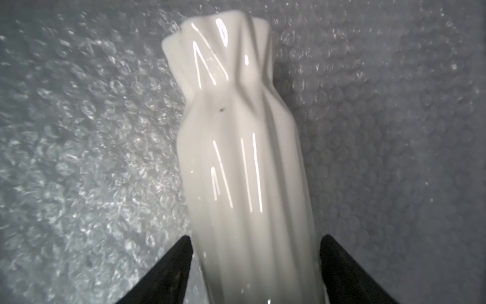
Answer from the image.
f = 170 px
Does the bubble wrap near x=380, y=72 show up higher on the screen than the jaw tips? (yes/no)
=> Yes
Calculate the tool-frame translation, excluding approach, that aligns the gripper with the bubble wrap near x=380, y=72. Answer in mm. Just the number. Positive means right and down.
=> [98, -78]
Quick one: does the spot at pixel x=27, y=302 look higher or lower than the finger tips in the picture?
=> Lower
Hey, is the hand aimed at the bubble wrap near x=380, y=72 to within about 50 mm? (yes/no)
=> No
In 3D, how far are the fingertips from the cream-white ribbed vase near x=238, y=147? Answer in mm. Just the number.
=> 60
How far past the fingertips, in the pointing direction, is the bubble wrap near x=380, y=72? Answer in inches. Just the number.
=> 3.0
